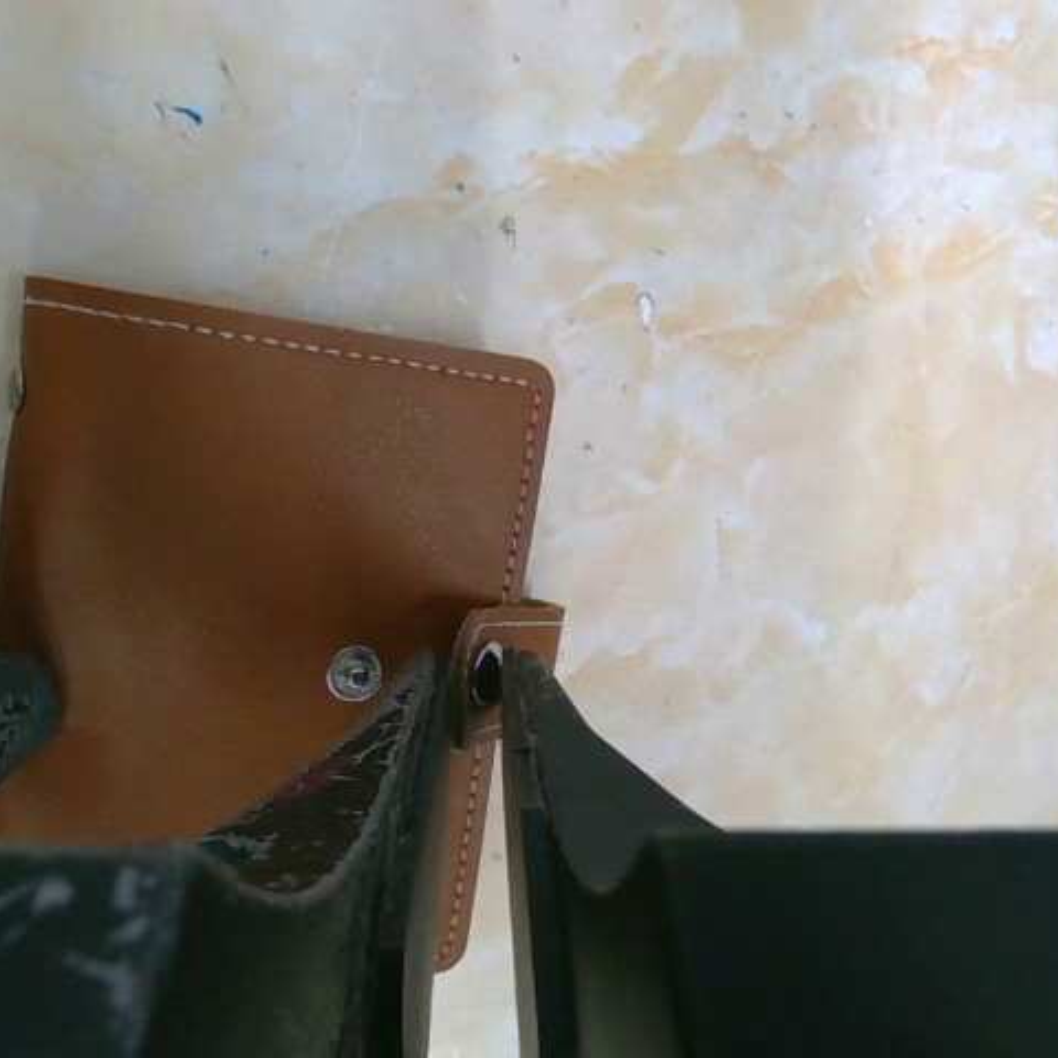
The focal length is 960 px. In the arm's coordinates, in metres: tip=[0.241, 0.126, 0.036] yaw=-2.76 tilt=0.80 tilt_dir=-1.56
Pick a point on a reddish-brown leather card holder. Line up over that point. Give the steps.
Reddish-brown leather card holder: at (272, 474)
Spot straight below the gripper: (468, 659)
Gap right in the picture ≈ -0.029 m
Gap up in the picture ≈ 0.029 m
Picture right, in the arm's axes = (cos(yaw), sin(yaw)) = (cos(-2.76), sin(-2.76)) = (-0.928, -0.372)
Picture up, in the arm's axes = (-sin(yaw), cos(yaw)) = (0.372, -0.928)
Move = gap right × picture right + gap up × picture up = -0.029 × (-0.928, -0.372) + 0.029 × (0.372, -0.928) = (0.038, -0.016) m
Target = tip + move = (0.241, 0.126) + (0.038, -0.016) = (0.279, 0.110) m
Distance to move = √(0.038² + (-0.016)²) = 0.041 m
Already lined up (within 0.02 m)? 0.041 ≥ 0.02, so no
